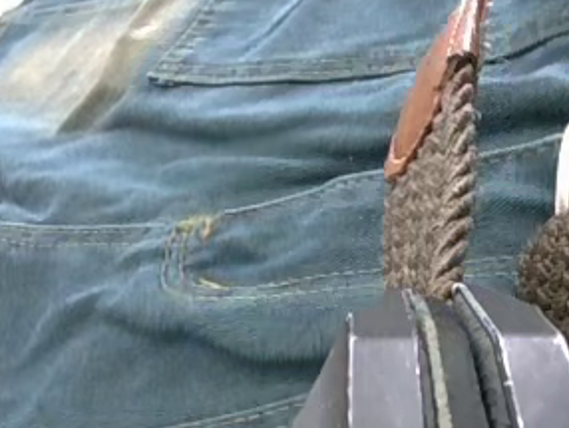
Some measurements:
If you measured straight from point (48,32) to point (560,42) with a ruler, what would you get? (in centimeters) Roughly is fine. 36
For this image, determine the depth of point (560,42). (in centimeters) Roughly is fine. 24
Need the closer of point (164,12) and point (186,239) to the camera. point (186,239)
Which one is more distant from the lens: point (500,174) or point (470,377)? point (500,174)
How far does the camera sit from point (556,70)? (in centimeters) Roughly is fine. 23
How far is point (556,70) away from point (500,174)? (in centimeters) Roughly is fine. 4
